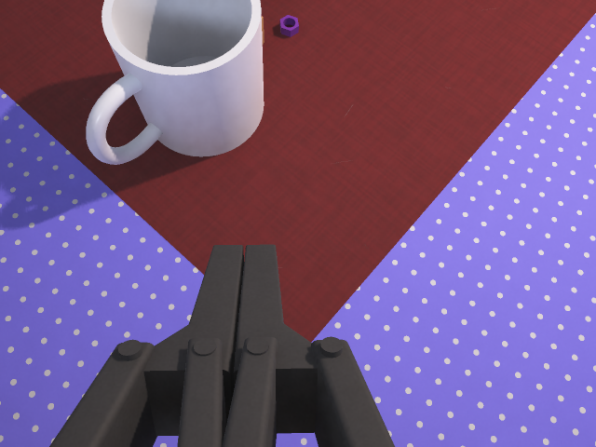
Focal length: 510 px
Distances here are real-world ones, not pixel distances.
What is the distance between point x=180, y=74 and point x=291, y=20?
~14.9cm
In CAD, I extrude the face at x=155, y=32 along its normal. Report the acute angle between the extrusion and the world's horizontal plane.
~1°
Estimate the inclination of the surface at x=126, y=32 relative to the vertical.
~1°
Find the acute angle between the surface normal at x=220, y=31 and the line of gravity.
~89°
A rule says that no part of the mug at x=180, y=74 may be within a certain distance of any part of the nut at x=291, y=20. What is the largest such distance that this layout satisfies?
~4.0cm
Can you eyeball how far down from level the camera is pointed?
~69°
